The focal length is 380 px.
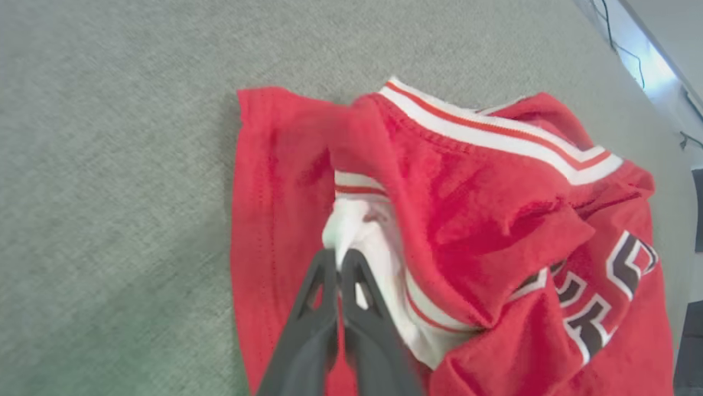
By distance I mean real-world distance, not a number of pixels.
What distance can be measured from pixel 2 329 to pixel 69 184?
5.5cm

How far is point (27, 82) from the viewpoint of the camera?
0.150 meters

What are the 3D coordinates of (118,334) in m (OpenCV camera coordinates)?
(-0.082, 0.048, 0.125)

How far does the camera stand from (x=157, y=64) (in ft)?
0.583

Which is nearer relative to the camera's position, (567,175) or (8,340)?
(8,340)

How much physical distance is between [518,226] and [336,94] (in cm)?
11.5

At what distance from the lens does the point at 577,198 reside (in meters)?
0.177

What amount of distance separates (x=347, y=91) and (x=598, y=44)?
31.3 cm

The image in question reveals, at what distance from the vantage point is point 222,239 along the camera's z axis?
15.5cm

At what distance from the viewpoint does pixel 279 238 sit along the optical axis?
0.155 metres

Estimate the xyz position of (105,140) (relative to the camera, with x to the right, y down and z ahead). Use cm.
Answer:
(-10.1, -2.4, 15.3)

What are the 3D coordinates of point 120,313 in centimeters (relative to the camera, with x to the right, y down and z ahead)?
(-8.3, 4.1, 12.8)

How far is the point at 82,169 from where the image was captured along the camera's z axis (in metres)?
0.144

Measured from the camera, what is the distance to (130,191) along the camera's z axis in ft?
0.485

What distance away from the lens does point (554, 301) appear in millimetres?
141

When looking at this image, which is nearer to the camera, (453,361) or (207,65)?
(453,361)

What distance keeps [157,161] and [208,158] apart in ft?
0.069

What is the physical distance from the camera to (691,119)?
110.2 centimetres

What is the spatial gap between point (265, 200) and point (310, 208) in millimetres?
19

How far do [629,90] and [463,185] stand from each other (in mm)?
329
